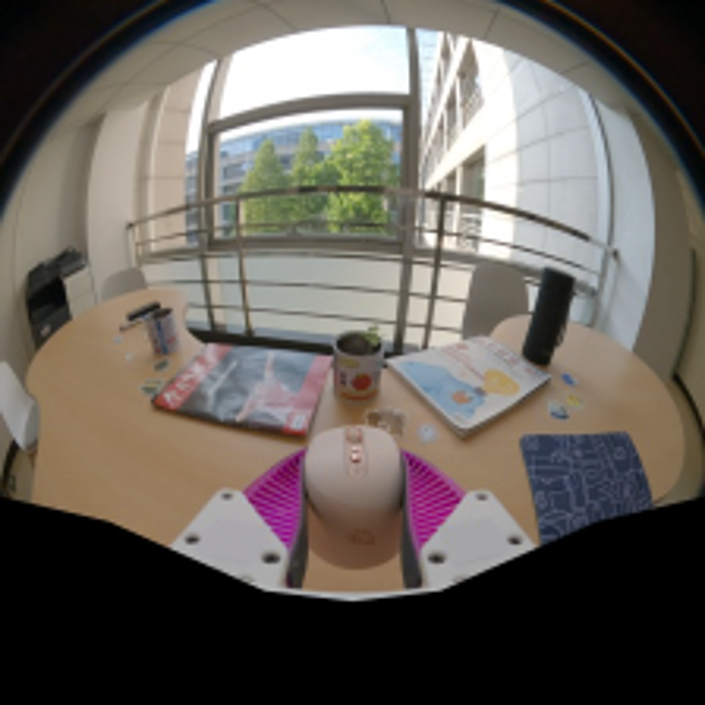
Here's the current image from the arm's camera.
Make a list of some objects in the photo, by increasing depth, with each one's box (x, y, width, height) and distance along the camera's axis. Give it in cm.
small sticker: [419, 425, 18, 19], 35.8 cm
small sticker: [362, 409, 44, 28], 38.1 cm
small sticker: [548, 400, 22, 19], 39.1 cm
small sticker: [567, 393, 18, 16], 40.2 cm
small sticker: [142, 378, 22, 19], 41.0 cm
red and black magazine: [151, 343, 179, 91], 41.7 cm
black cylindrical speaker: [522, 268, 54, 97], 44.8 cm
patterned pen cup: [145, 308, 34, 48], 47.8 cm
white chair: [463, 264, 66, 73], 117.2 cm

